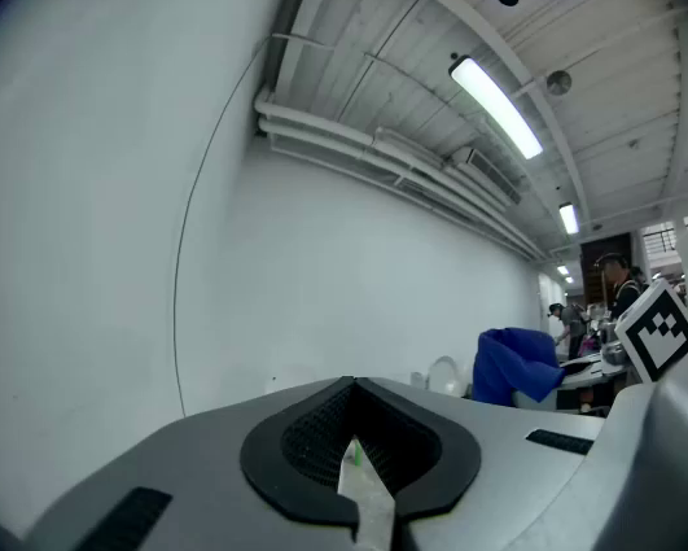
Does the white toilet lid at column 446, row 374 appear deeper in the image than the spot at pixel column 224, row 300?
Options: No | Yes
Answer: Yes
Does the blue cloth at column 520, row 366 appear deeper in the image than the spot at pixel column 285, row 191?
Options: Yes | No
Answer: No
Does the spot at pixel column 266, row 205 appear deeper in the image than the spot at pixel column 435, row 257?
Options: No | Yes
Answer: No
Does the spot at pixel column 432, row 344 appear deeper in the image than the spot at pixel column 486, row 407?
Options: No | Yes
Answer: Yes
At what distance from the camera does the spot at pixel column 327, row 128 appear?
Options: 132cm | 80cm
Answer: 132cm
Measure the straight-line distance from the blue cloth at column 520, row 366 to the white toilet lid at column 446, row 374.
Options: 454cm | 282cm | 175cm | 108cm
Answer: 175cm
